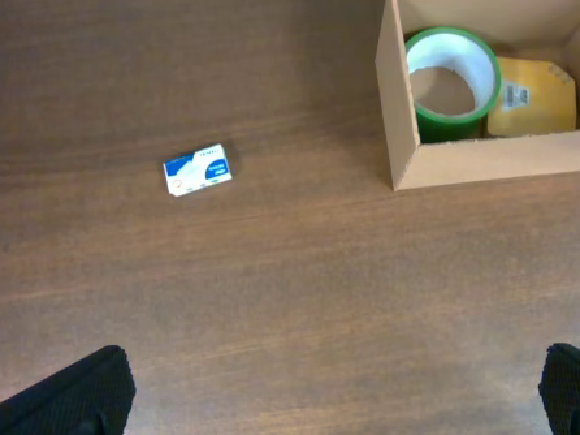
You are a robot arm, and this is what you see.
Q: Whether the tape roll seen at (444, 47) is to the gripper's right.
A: yes
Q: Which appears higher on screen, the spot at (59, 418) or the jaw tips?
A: the jaw tips
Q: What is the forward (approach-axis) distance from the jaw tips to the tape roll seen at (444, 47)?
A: around 32.9 centimeters
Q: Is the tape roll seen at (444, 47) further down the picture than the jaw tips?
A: no
